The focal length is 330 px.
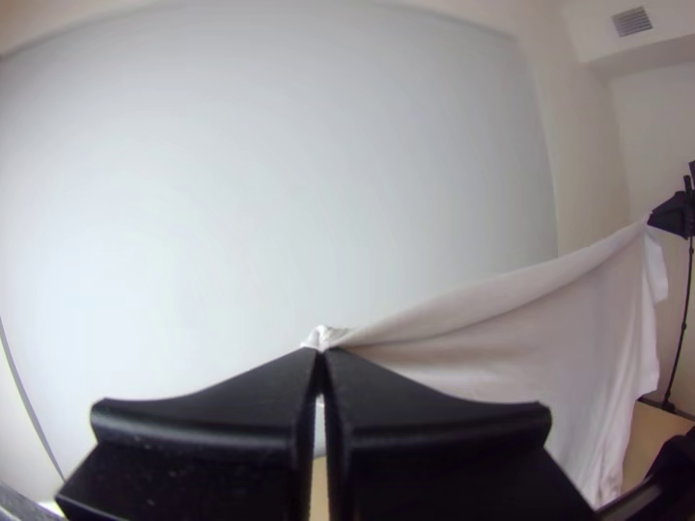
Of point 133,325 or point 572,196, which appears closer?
point 133,325

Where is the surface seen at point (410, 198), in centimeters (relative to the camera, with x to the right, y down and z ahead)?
(15.7, -15.3, 80.5)

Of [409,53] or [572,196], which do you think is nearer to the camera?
[409,53]

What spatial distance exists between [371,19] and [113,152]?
752 mm

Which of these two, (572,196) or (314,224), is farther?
(572,196)

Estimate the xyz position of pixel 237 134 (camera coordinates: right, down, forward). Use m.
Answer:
(-0.242, -0.287, 0.685)

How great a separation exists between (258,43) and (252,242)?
1.637 ft

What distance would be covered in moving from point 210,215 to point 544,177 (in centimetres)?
100.6

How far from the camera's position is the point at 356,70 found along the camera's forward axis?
0.743m

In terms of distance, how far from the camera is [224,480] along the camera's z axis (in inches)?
1.39

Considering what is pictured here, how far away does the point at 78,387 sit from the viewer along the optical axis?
60.8 cm

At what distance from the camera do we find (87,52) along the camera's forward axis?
1.797 ft

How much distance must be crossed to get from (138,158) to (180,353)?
0.469m

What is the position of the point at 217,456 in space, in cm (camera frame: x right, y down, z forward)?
(-1.7, 2.7, 3.7)

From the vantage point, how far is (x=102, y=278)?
2.048ft

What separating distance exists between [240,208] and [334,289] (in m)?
0.283

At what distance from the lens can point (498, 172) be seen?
87.8 centimetres

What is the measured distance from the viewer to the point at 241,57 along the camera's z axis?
0.668m

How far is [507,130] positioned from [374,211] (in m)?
0.526

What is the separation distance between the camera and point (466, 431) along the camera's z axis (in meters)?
0.040

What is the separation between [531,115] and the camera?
36.04 inches
